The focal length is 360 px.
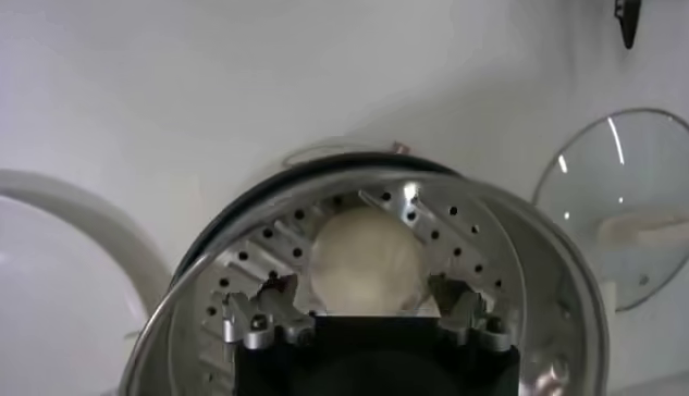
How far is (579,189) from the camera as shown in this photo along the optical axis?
0.471 meters

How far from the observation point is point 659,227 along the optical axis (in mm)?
438

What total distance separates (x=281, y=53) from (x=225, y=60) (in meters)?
0.055

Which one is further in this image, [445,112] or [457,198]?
[445,112]

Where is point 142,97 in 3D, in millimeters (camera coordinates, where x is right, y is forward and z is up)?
(-194, 346, 96)

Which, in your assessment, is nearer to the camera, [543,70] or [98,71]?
[98,71]

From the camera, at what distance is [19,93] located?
0.326 m

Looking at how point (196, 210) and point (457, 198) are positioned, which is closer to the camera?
point (457, 198)

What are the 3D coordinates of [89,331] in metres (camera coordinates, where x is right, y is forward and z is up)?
(-0.263, 0.370, -0.137)

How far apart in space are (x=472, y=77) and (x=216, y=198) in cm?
31.5

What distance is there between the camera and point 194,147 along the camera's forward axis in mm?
365

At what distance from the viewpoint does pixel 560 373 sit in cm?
26.2

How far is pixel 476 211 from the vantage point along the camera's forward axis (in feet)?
0.886

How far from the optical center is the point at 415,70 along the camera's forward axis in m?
0.397

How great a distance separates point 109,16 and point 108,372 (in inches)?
14.06

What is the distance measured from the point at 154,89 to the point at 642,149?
1.973ft

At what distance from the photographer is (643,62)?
0.456 meters

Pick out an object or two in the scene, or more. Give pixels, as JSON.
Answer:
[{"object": "bun", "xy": [364, 258]}]
